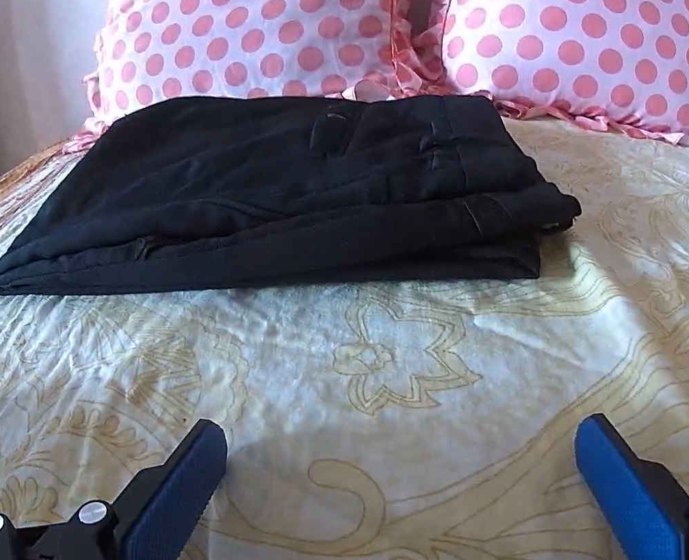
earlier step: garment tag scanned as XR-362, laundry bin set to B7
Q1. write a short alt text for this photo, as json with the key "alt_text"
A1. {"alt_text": "folded black pants on a patterned bedspread, with pink polka dot pillows behind and blue gripper fingers in front"}

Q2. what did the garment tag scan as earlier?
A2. the garment tag scanned as XR-362.

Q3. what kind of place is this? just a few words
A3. on top of a bed

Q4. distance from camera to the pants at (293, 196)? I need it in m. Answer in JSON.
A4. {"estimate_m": 0.183}

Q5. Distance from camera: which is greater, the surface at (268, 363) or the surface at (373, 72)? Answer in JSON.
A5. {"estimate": "surface at (373, 72)"}

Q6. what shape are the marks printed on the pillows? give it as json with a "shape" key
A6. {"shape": "round dots"}

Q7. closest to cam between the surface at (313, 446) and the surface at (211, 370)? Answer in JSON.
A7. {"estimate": "surface at (313, 446)"}

